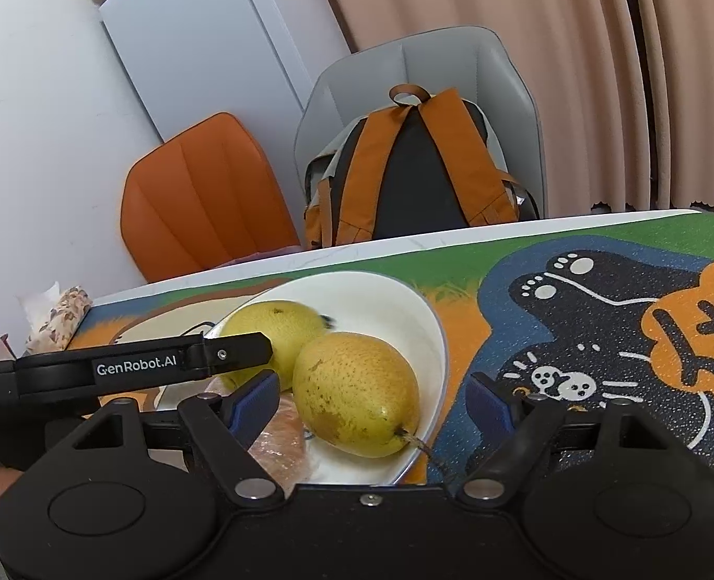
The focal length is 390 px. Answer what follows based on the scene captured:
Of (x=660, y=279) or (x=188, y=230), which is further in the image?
(x=188, y=230)

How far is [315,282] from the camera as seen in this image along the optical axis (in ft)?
0.982

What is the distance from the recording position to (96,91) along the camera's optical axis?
0.852 m

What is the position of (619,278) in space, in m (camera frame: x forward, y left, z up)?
(0.231, -0.186, 0.007)

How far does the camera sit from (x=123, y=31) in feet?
2.670

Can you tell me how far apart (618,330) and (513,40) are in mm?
1212

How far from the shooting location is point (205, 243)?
104.5cm

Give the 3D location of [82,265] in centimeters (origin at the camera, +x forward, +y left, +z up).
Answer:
(83.6, 72.3, 6.0)

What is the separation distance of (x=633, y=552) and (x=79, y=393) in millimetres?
161

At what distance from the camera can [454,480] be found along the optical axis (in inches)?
7.07

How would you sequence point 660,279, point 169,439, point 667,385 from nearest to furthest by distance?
point 169,439 → point 667,385 → point 660,279

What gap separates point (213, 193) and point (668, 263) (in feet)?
3.345

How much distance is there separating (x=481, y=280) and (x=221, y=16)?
0.955 meters

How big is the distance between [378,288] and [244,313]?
92mm

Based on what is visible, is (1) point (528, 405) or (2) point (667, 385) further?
(2) point (667, 385)

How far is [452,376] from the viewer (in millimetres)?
233

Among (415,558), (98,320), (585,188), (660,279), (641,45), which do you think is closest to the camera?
(415,558)

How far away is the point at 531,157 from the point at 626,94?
35.94 inches

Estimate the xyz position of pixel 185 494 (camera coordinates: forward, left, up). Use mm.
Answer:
(52, 28, -33)

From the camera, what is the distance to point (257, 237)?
1025 millimetres

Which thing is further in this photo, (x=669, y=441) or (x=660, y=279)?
(x=660, y=279)

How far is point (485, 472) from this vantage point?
62mm

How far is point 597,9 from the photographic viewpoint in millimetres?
807
